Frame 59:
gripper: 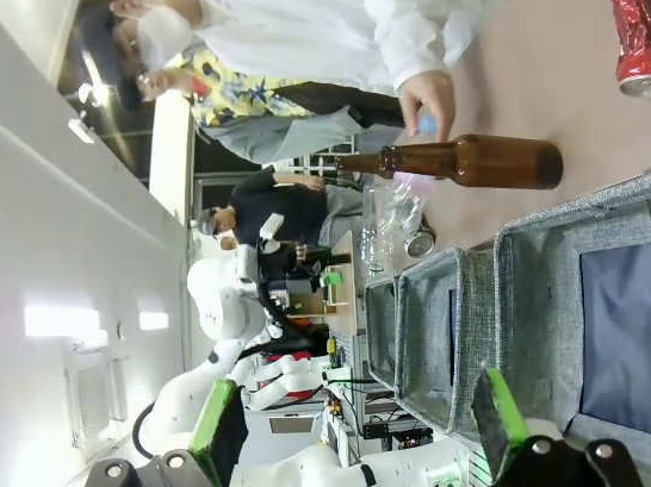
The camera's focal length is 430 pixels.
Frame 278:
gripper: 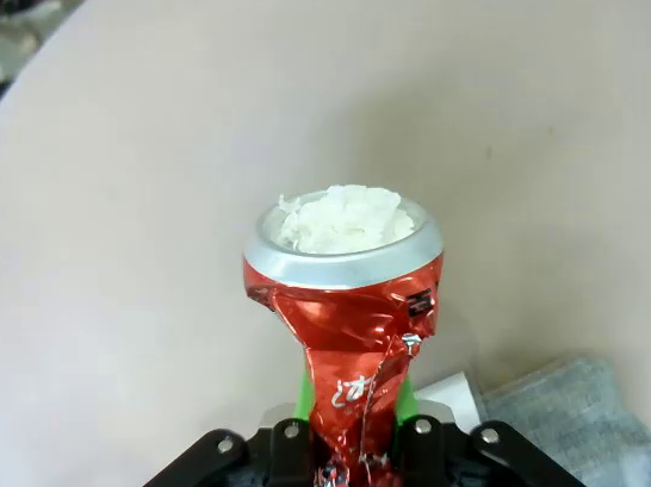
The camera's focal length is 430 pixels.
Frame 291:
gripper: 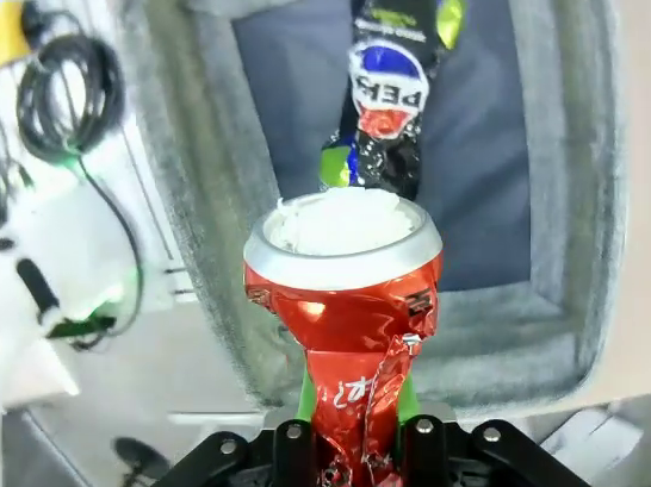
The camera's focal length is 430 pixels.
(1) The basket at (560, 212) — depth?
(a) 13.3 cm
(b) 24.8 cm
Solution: (b) 24.8 cm
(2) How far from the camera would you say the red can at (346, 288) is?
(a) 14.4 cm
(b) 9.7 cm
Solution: (b) 9.7 cm
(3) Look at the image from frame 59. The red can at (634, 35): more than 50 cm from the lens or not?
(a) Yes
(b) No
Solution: (b) No
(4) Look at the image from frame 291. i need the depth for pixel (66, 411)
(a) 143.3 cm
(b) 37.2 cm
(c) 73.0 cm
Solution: (a) 143.3 cm
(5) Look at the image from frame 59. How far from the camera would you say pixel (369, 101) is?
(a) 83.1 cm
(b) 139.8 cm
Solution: (b) 139.8 cm
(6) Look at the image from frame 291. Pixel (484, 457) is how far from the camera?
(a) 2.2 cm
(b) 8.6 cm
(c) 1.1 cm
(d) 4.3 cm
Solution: (b) 8.6 cm
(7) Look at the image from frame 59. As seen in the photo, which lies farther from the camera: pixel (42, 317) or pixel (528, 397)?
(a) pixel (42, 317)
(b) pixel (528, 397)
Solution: (a) pixel (42, 317)
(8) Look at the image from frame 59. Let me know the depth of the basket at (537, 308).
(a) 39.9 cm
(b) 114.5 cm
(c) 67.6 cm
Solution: (a) 39.9 cm
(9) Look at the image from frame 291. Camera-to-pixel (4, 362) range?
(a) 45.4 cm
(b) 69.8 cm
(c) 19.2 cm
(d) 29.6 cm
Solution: (d) 29.6 cm
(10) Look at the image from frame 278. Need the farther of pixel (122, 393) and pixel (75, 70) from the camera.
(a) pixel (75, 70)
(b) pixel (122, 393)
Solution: (b) pixel (122, 393)
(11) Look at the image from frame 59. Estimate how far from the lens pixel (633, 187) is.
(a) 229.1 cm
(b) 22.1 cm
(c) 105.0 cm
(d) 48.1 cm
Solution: (b) 22.1 cm
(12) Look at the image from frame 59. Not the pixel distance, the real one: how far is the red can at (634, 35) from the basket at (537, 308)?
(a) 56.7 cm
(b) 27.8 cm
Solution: (b) 27.8 cm
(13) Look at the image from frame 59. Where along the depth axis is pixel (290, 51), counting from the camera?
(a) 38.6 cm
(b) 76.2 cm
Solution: (b) 76.2 cm
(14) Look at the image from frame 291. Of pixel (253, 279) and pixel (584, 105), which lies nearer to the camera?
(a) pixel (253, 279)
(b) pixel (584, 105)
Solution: (a) pixel (253, 279)
